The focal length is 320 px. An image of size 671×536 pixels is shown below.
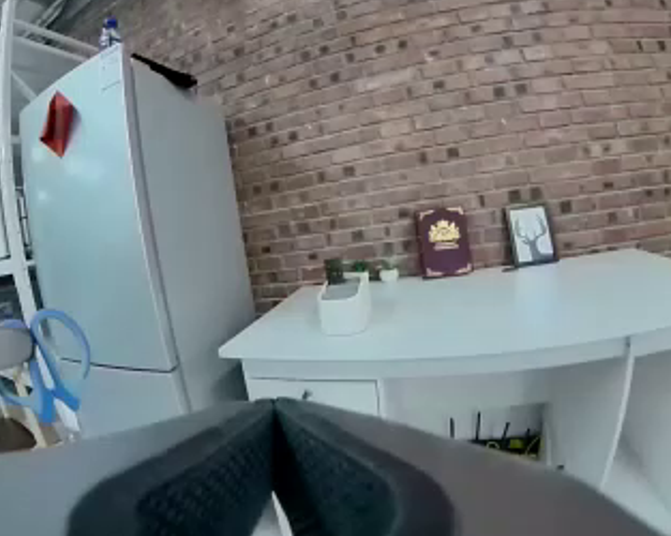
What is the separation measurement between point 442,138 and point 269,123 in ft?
2.164

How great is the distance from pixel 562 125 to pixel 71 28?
8.773 ft

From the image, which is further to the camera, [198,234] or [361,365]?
[198,234]

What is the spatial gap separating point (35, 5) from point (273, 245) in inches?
86.21

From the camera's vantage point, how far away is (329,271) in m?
0.811

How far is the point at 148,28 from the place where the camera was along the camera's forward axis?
3.980 ft

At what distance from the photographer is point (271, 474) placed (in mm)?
102

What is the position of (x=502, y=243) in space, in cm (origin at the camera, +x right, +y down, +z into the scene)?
(58.8, -7.9, 110.6)

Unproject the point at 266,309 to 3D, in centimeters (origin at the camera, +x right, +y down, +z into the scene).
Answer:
(-28.5, 17.9, 133.8)

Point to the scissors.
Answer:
(46, 363)

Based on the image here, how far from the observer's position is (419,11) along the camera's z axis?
0.999m

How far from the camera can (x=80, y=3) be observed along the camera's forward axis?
4.130 feet

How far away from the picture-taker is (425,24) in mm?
1006

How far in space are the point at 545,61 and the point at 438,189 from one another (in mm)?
620

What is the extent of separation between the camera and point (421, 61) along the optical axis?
3.407ft

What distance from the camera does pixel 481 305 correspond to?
78.7 cm

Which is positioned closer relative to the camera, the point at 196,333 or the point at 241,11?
the point at 196,333

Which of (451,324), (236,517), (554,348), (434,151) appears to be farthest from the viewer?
(434,151)
